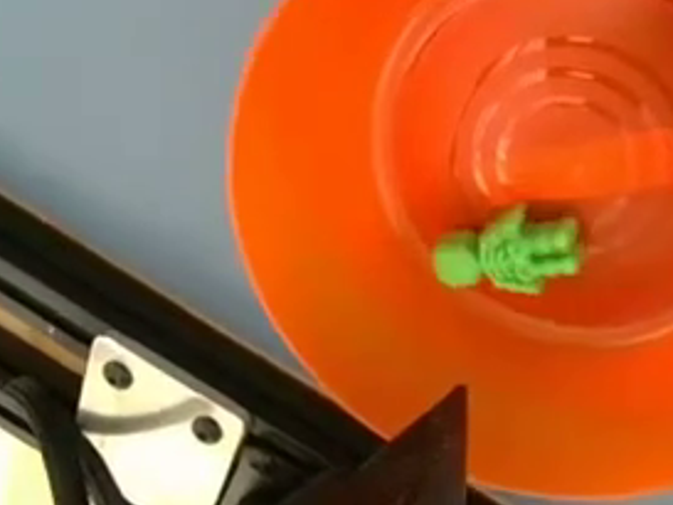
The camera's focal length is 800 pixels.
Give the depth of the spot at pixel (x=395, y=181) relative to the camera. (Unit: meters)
Approximately 0.188m.
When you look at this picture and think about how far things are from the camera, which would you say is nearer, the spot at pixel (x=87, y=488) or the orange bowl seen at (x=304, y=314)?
The orange bowl seen at (x=304, y=314), I think.
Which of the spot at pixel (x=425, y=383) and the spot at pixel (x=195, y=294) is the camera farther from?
I think the spot at pixel (x=195, y=294).
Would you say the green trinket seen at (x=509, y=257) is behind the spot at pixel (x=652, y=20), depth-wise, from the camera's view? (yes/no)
Yes
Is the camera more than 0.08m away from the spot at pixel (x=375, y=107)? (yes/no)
Yes
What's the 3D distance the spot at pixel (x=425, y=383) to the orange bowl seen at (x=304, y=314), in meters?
0.032m
